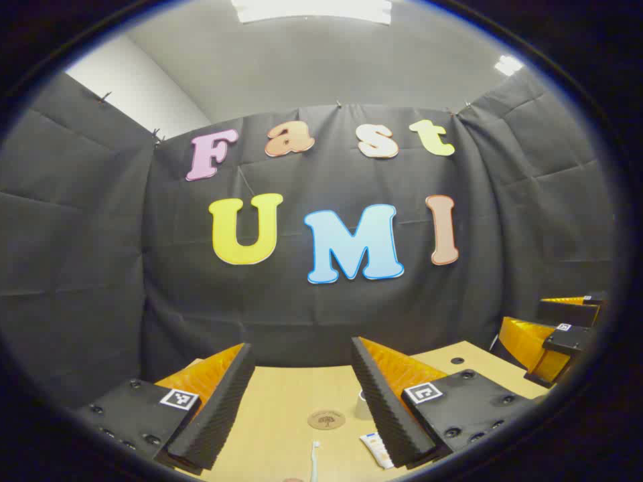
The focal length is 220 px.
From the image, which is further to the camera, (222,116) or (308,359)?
(222,116)

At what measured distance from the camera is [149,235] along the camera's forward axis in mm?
634

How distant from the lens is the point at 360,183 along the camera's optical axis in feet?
2.272

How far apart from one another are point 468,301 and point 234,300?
2.750ft

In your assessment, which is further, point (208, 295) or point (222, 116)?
point (222, 116)

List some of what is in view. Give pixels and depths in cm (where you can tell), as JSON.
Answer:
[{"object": "round coaster", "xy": [326, 420]}, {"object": "desktop", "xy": [283, 408], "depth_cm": 38.3}, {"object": "toothbrush", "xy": [314, 460]}, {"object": "toothpaste", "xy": [376, 449]}]

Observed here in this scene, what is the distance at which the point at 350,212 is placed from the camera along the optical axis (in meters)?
0.680

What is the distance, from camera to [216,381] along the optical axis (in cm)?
7.2

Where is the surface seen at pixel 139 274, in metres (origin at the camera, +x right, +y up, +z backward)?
(-0.738, -0.150, -0.632)

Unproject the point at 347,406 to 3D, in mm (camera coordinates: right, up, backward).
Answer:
(87, -481, -391)

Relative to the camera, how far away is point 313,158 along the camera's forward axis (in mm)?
693

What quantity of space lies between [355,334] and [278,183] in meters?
0.623

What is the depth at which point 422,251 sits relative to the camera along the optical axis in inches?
26.00

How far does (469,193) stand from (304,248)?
66.2cm

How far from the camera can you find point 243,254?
2.138 feet

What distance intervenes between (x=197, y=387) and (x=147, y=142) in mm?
1153

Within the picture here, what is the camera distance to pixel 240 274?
639 millimetres
